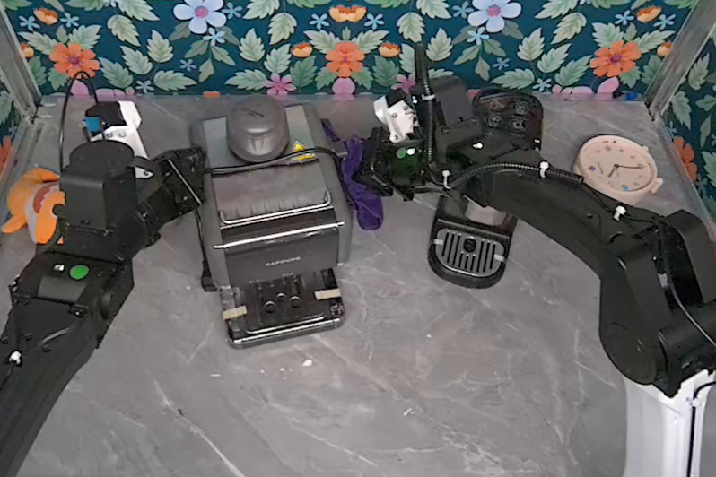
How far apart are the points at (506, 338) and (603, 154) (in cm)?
38.1
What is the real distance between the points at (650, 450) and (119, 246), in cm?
52.3
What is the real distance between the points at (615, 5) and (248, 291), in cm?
77.7
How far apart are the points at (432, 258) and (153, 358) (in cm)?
43.2
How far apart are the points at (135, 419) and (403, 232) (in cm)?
47.6
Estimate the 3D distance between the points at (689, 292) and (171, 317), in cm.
66.6
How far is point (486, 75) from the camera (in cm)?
123.0
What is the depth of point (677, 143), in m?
1.212
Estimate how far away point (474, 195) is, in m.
0.716
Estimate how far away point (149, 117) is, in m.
1.211
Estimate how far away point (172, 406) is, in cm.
87.4
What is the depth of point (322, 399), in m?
0.881
